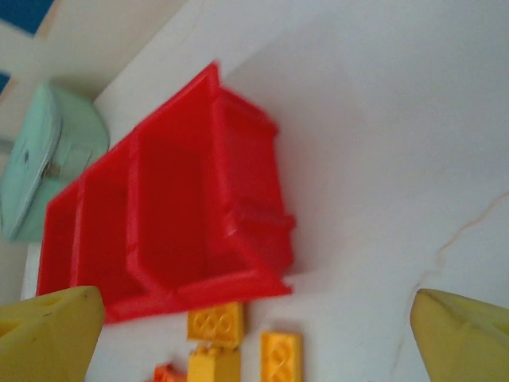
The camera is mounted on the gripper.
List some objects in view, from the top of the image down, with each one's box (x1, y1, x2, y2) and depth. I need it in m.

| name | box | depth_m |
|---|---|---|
| red plastic bin | [38, 64, 294, 322] | 0.315 |
| mint green case | [0, 84, 109, 242] | 0.483 |
| yellow toy brick | [188, 302, 244, 348] | 0.260 |
| yellow toy brick | [261, 332, 302, 382] | 0.231 |
| yellow toy brick | [187, 346, 241, 382] | 0.244 |

